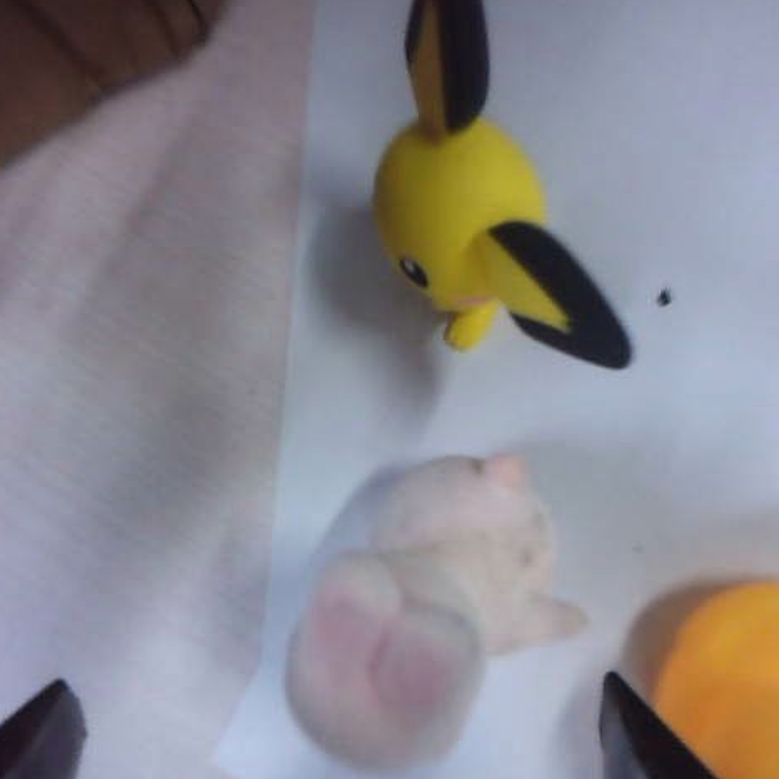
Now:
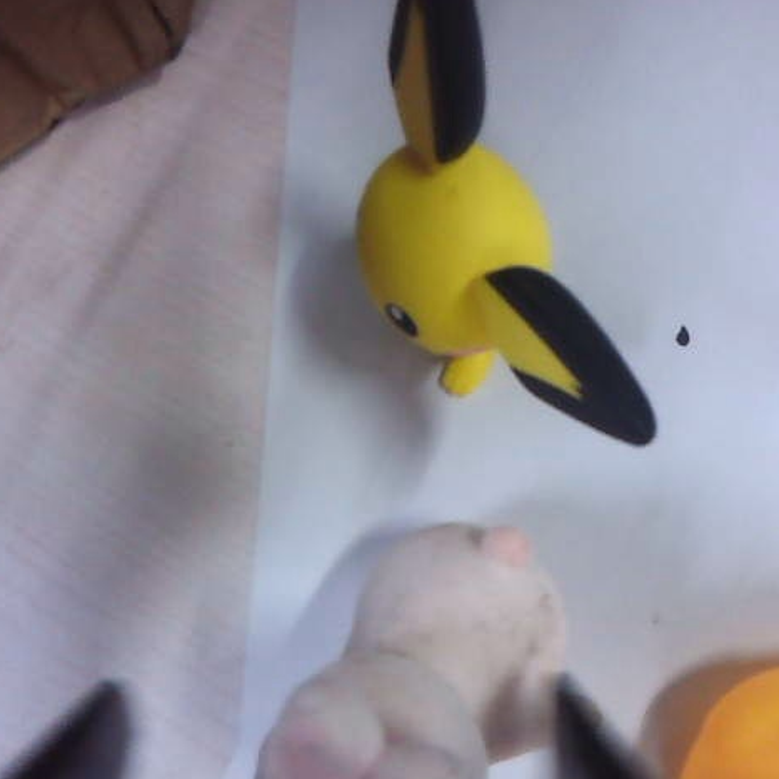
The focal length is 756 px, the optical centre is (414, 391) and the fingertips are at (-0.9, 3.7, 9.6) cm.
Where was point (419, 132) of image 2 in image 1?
[431, 106]
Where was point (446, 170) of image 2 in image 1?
[453, 141]
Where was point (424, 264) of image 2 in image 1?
[435, 220]
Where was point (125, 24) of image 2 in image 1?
[163, 13]
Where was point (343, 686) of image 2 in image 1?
[368, 558]
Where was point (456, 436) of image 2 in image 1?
[460, 384]
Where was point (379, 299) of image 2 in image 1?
[394, 254]
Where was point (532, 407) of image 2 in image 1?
[528, 356]
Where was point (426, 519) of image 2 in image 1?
[432, 456]
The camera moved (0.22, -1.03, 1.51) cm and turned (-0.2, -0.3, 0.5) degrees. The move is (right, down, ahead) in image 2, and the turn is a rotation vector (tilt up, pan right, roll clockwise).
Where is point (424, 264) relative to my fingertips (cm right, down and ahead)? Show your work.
Match in image 1: (435, 220)
Lens distortion: small
Without the rotation = (435, 220) rotated by (0.2, 0.3, -0.5) degrees = (437, 217)
Disparity in y = 217 − 264 = -47 px
Pixels from centre = 217 − 391 = -174 px
Depth = (focal length × move down − pixels from centre × move ahead) ÷ disparity = (756 × (-1.03) − (-174) × 1.51) ÷ (-47) = (-778.68 − (-262.74)) ÷ (-47) = -515.94 ÷ (-47) = 11.0 cm
Right of the camera = (x − centre x) × depth ÷ focal length = (424 − 414) × 11.0 ÷ 756 = 0.1 cm
Down from the camera = (y − centre y) × depth ÷ focal length = (264 − 391) × 11.0 ÷ 756 = -1.8 cm
From the fingertips = (right, down, depth) − fingertips = (0.1, -1.8, 11.0) − (-0.9, 3.7, 9.6) = (1.0, -5.5, 1.4) cm
Between the fingers? no
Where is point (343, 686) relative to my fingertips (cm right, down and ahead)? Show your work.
Match in image 1: (368, 558)
Lens distortion: small
Without the rotation = (368, 558) rotated by (0.2, 0.3, -0.5) degrees = (373, 556)
Disparity in y = 556 − 686 = -130 px
Pixels from centre = 556 − 391 = 165 px
Depth = (focal length × move down − pixels from centre × move ahead) ÷ disparity = (756 × (-1.03) − 165 × 1.51) ÷ (-130) = (-778.68 − 249.15) ÷ (-130) = -1027.83 ÷ (-130) = 7.9 cm
Right of the camera = (x − centre x) × depth ÷ focal length = (343 − 414) × 7.9 ÷ 756 = -0.7 cm
Down from the camera = (y − centre y) × depth ÷ focal length = (686 − 391) × 7.9 ÷ 756 = 3.1 cm
From the fingertips = (right, down, depth) − fingertips = (-0.7, 3.1, 7.9) − (-0.9, 3.7, 9.6) = (0.2, -0.6, -1.7) cm
Between the fingers? maybe
